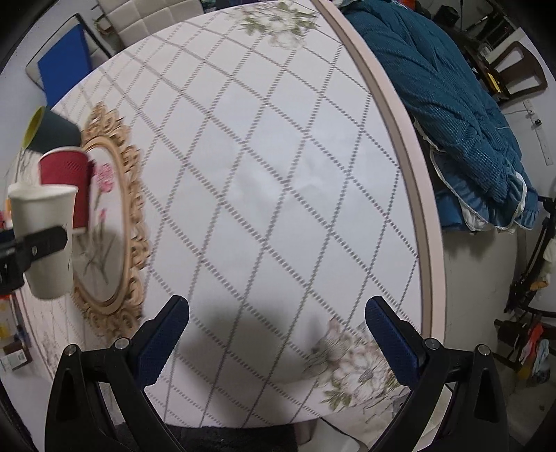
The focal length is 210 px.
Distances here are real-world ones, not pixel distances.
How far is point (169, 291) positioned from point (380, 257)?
24.3cm

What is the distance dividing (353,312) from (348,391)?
0.397 feet

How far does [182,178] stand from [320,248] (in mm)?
171

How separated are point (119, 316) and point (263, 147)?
0.937ft

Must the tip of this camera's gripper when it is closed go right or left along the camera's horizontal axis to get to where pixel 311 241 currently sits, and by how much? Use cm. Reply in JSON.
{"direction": "right", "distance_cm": 3.5}

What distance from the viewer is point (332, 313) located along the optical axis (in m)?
0.219

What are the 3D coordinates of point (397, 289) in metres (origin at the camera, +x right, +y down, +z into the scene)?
(0.143, 0.062, 0.218)

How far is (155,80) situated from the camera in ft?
0.715

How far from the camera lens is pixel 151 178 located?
219 mm

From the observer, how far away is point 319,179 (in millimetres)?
219

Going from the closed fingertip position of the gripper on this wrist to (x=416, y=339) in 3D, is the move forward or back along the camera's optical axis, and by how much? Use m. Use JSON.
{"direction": "back", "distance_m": 0.062}

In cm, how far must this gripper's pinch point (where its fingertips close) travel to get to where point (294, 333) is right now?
11.6

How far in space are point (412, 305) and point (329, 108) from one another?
0.261m

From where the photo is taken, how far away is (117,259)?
21.9cm

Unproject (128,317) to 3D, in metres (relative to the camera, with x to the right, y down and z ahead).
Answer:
(-0.196, 0.108, 0.220)

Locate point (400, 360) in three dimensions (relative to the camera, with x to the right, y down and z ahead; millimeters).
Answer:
(52, 52, 67)

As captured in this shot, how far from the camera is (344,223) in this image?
8.61 inches

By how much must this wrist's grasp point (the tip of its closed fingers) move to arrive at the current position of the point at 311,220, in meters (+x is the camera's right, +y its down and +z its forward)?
(0.035, -0.053, 0.090)

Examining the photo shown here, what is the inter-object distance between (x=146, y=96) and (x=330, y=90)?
0.257 m

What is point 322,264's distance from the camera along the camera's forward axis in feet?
0.718

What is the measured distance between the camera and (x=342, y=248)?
21.9 cm

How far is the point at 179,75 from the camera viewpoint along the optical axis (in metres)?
0.218
